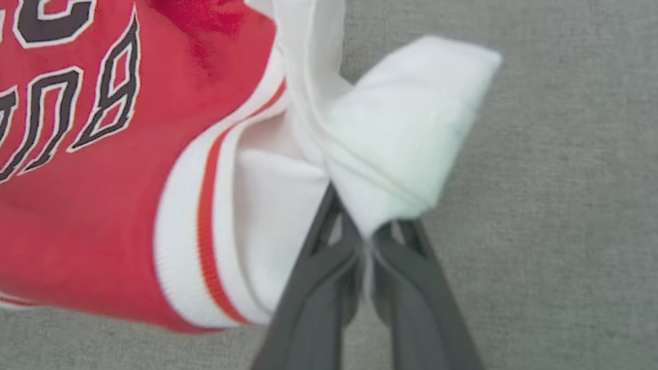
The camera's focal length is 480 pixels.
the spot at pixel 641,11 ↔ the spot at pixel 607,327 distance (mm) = 150
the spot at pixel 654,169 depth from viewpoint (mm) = 186
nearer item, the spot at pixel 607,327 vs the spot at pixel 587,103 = spot at pixel 607,327
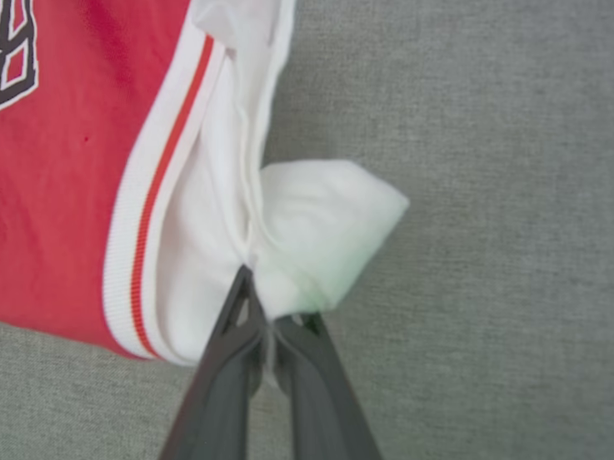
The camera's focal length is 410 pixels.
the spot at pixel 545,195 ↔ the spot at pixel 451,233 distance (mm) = 35
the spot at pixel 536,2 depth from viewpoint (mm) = 167
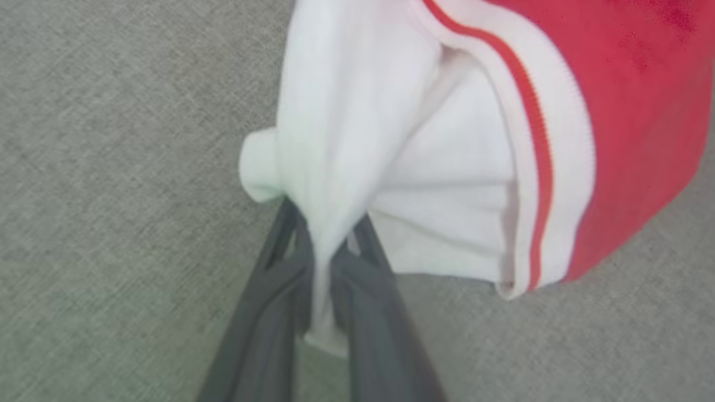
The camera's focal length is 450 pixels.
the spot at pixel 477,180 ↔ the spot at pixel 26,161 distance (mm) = 123
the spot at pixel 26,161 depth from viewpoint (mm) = 124
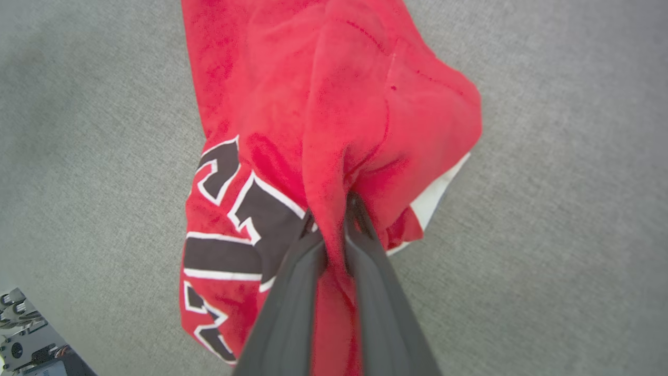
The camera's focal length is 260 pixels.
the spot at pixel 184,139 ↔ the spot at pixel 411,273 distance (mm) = 160
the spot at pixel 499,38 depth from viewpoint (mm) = 159
